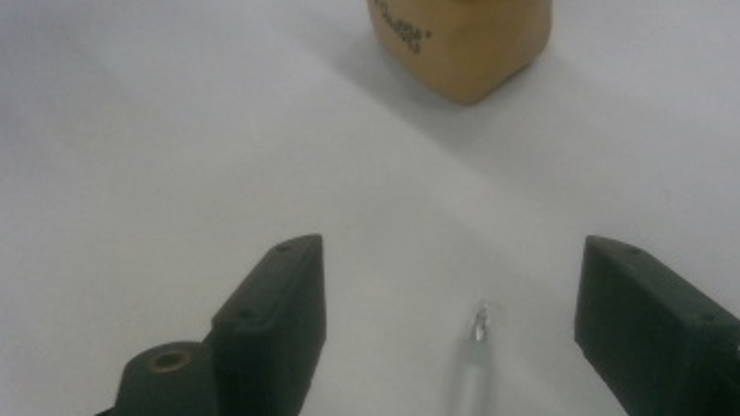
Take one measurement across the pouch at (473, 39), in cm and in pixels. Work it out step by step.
Real span ≈ 7.4 cm
Opposite edges: (379, 39), (547, 39)
Apparent span = 547 − 379 = 168 px
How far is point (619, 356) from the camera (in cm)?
8.4
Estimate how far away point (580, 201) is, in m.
0.193
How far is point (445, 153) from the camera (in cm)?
20.9
